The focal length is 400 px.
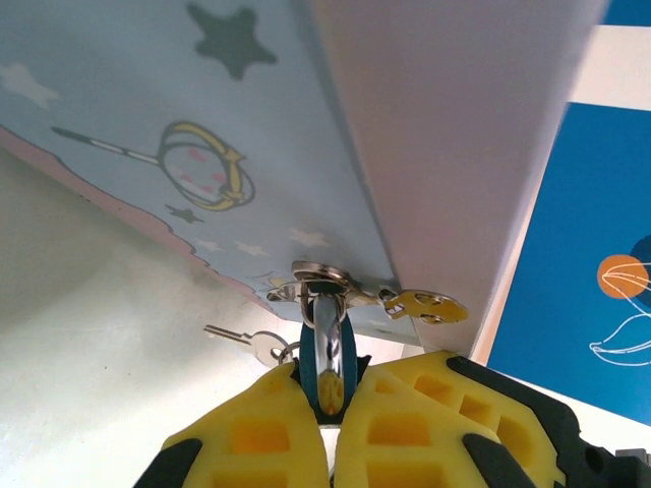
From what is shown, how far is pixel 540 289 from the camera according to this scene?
598 millimetres

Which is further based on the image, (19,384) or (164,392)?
(164,392)

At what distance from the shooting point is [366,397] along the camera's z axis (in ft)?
0.249

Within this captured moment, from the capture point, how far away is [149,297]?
0.398 ft

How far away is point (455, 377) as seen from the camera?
0.116 m

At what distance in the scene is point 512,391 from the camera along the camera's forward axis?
4.49 inches

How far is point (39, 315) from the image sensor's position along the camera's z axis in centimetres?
9.2

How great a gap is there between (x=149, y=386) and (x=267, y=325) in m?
0.071

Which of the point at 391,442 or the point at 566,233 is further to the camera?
the point at 566,233

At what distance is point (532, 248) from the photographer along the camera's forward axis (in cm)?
60.1

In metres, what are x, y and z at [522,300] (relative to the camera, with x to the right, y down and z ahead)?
(0.300, 0.087, 0.608)

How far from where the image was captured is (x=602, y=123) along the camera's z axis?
22.30 inches

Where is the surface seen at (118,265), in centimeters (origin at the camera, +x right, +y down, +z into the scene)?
(-5.7, 0.6, 10.8)

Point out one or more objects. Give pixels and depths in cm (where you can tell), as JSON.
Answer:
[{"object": "padlock", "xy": [328, 351], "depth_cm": 7.6}, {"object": "key", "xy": [245, 339]}]

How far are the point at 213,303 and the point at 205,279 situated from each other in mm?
13

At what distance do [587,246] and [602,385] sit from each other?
20.0cm

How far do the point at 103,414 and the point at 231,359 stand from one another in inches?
2.44

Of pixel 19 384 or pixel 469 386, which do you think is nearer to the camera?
pixel 19 384
